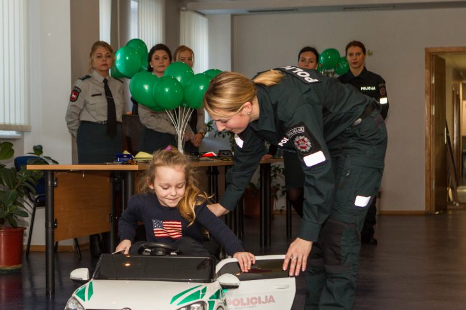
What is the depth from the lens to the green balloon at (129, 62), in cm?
591.8
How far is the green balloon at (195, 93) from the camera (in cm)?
547.7
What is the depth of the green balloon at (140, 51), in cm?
613.3
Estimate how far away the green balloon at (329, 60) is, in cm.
851.6
